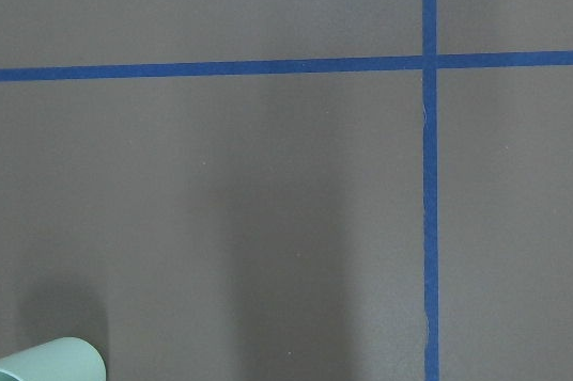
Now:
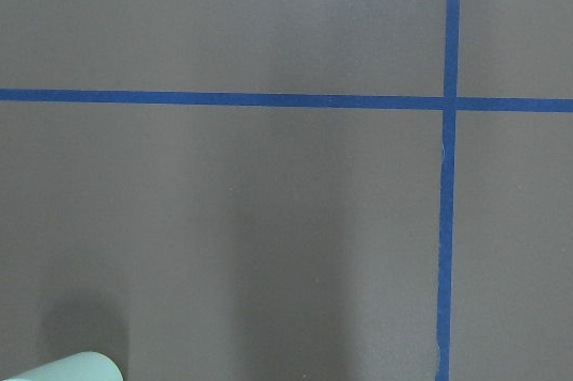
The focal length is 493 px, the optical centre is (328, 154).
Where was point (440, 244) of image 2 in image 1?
[425, 211]
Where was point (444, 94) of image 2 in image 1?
[423, 52]
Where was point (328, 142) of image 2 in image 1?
[303, 109]
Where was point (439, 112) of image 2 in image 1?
[419, 72]
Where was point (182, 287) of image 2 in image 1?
[159, 267]
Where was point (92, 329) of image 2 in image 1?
[70, 314]
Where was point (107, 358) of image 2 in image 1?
[87, 343]
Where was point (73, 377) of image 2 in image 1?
[47, 363]
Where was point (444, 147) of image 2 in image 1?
[425, 109]
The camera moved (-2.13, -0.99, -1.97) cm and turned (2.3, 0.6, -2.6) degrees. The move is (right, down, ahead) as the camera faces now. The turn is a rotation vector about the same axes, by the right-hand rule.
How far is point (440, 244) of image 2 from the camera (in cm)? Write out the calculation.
Match in image 1: (425, 211)
Lens distortion: small
Without the rotation = (425, 211) rotated by (-2.3, -0.6, 2.6) degrees = (417, 235)
Parallax in x = 417 - 440 = -23 px
Pixels from centre = 417 - 328 = 89 px
Depth = (focal length · move right - pixels from centre · move ahead) / parallax = (493 · (-2.13) - 89 · (-1.97)) / (-23) = (-1050.09 - (-175.33)) / (-23) = -874.76 / (-23) = 38.0 cm
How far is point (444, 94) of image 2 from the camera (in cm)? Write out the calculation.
Match in image 1: (423, 52)
Lens distortion: small
Without the rotation = (423, 52) rotated by (-2.3, -0.6, 2.6) degrees = (421, 77)
Parallax in x = 421 - 444 = -23 px
Pixels from centre = 421 - 328 = 93 px
Depth = (focal length · move right - pixels from centre · move ahead) / parallax = (493 · (-2.13) - 93 · (-1.97)) / (-23) = (-1050.09 - (-183.21)) / (-23) = -866.88 / (-23) = 37.7 cm
